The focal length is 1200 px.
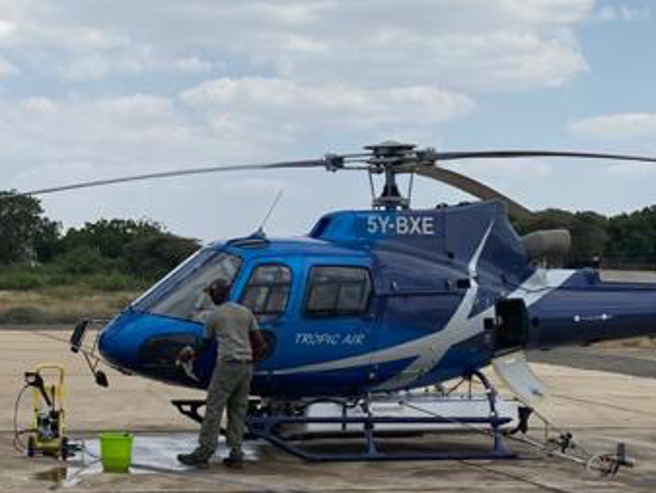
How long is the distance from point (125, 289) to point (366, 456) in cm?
4517

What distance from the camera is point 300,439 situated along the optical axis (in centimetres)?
1234

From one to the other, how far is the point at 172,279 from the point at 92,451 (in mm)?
1880

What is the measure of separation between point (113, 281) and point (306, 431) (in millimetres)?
46084

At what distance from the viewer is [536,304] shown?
41.5 ft

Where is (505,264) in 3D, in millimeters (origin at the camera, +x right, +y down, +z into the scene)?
(1730, 185, 12682)

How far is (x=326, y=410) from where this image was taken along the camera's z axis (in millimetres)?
14933

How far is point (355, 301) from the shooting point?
11624 mm

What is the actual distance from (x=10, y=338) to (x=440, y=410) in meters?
19.8

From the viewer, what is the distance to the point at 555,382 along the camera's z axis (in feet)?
72.8

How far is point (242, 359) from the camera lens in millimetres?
10518

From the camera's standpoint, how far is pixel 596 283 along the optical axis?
13006 mm

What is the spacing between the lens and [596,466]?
11.5m

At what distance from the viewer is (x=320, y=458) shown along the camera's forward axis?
11230 millimetres

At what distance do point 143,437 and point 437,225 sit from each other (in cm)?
380

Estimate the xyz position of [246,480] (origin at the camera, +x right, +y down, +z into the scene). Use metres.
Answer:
(-0.70, 1.97, 10.18)

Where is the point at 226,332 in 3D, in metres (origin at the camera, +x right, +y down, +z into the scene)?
(-0.89, 0.75, 10.49)

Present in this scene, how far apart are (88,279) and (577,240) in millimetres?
47130
